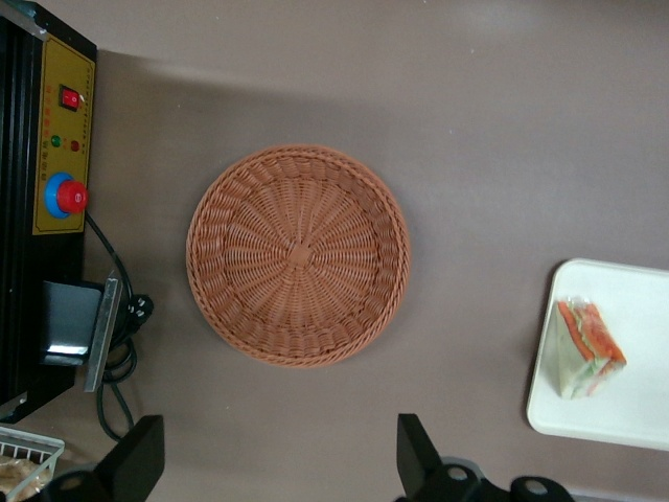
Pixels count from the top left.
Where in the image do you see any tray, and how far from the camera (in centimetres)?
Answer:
(298, 254), 56.5 centimeters
